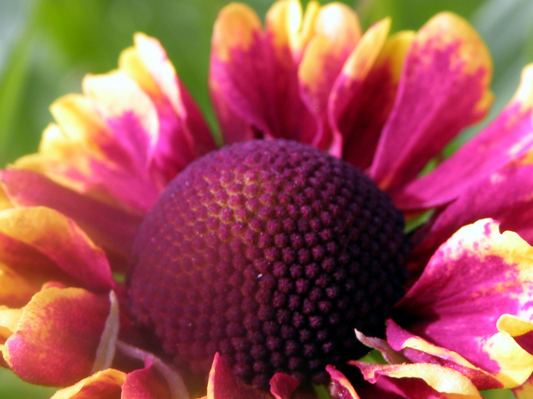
In camera coordinates, the dark purple central cone has a depth of 0.085 metres.
Seen from the camera, the magenta petal at pixel (515,136) lies at a depth of 0.092 metres.
The estimated distance from the magenta petal at pixel (515,136) to the point at (466,277) is 0.014 metres.
The distance between the lens and the flower is 0.086 metres.
Seen from the camera, the point at (88,135) lies at a depth of 0.098 metres.
